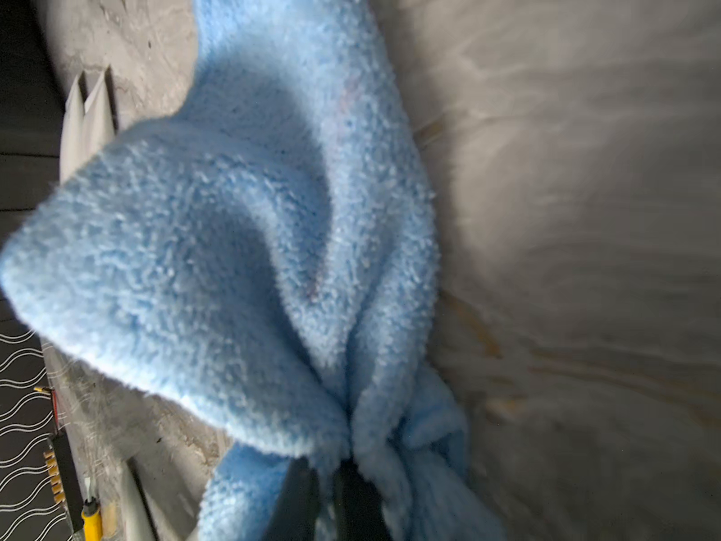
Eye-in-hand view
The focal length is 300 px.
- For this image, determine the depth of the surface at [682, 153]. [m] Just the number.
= 0.052
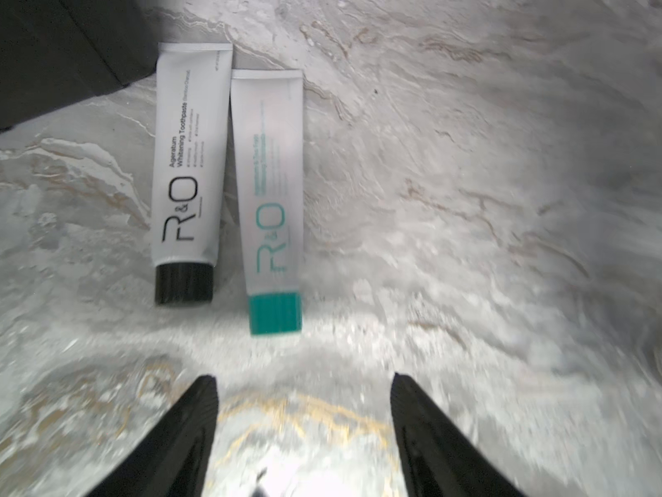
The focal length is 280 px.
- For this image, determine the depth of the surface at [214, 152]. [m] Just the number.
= 0.155
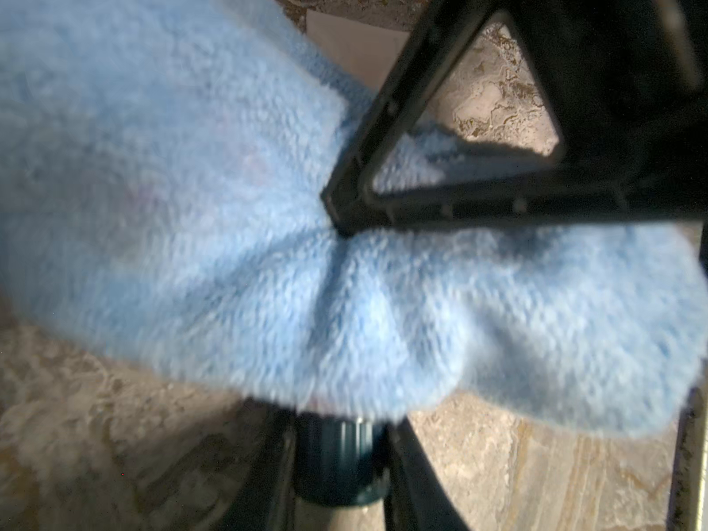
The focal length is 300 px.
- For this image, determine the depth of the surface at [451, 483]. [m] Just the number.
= 0.116
